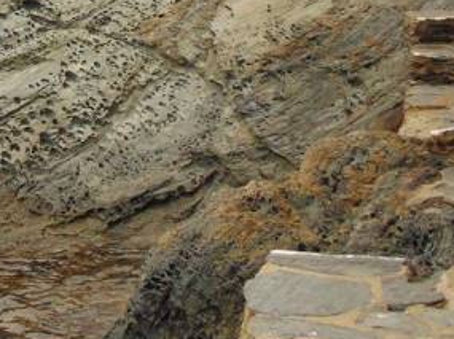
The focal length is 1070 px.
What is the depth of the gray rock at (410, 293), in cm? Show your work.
Opposite edges: (382, 298), (439, 290)
Real size: about 27.8 cm
Size in pixels = sqrt((439 - 382)^2 + (298 - 290)^2) = 58 px
Distance from the camera = focal length * real size / size in pixels = 1070 * 27.8 / 58 = 512.9 cm
